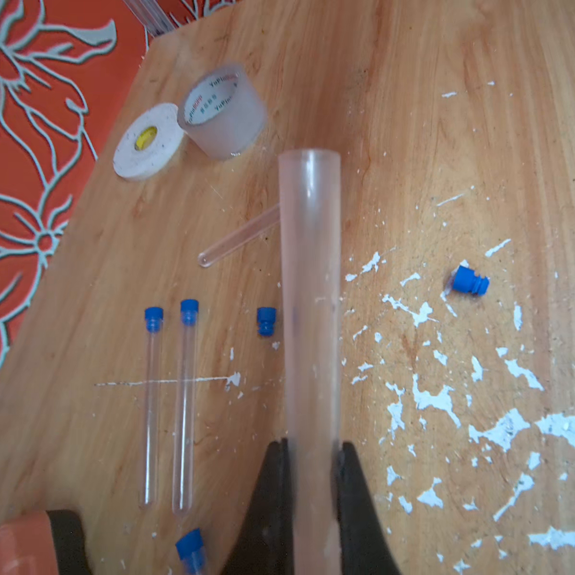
the translucent tape roll located at (224,110) measured width = 0.086 metres
range to the test tube located at (182,482) = 0.250 metres
the blue stopper located at (265,312) depth estimate = 0.262 metres
measured distance the white tape roll located at (153,136) to the blue stopper located at (265,312) = 0.344 metres
